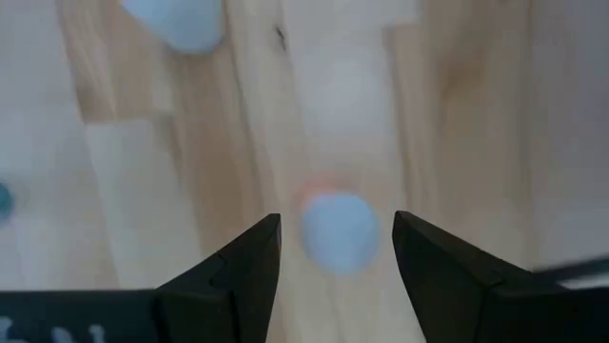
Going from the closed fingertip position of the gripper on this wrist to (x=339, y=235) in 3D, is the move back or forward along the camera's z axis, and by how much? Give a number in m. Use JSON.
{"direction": "forward", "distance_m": 0.057}

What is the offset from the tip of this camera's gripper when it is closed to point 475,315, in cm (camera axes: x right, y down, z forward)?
(2.2, 0.9, -4.9)

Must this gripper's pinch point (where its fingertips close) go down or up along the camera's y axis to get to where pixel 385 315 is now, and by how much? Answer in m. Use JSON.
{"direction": "down", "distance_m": 0.062}

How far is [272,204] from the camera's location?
16.2 centimetres

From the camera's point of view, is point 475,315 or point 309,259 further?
point 309,259

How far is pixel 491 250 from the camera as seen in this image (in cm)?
17.8

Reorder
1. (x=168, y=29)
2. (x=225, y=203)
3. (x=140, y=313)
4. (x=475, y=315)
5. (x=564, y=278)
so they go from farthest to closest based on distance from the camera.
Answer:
(x=564, y=278) > (x=225, y=203) > (x=168, y=29) > (x=475, y=315) > (x=140, y=313)

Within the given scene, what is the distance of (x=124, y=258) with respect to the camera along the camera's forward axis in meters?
0.156

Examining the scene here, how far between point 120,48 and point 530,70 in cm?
21.4

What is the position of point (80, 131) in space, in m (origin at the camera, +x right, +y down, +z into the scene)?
(-0.112, -0.021, 0.148)

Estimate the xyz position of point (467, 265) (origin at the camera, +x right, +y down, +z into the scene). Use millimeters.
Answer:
(34, 20, 67)

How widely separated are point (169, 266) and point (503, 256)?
18.8cm

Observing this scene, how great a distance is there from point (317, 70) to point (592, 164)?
6.70 inches

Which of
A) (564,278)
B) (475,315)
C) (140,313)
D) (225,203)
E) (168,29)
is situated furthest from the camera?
(564,278)

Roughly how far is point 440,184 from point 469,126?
36 mm

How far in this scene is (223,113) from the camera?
15.4cm

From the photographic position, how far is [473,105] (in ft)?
0.550

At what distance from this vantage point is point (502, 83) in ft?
0.552

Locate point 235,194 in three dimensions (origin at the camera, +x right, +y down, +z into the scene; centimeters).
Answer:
(-3.9, 1.0, 15.9)

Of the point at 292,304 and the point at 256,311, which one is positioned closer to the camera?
the point at 256,311

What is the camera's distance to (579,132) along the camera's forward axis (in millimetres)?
176

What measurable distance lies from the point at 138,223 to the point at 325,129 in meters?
0.107

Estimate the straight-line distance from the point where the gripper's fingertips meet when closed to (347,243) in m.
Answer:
0.062

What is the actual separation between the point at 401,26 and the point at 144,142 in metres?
0.143

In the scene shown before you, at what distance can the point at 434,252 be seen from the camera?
75 millimetres

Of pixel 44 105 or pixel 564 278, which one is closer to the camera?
pixel 44 105

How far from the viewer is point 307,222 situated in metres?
0.164
